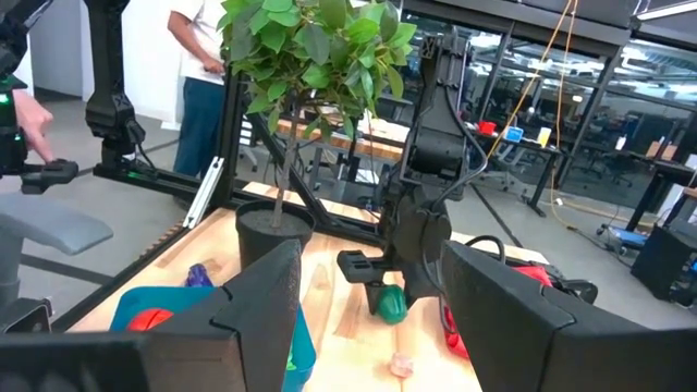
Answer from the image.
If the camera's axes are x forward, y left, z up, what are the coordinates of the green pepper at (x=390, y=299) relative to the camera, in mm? [500, -63, -148]
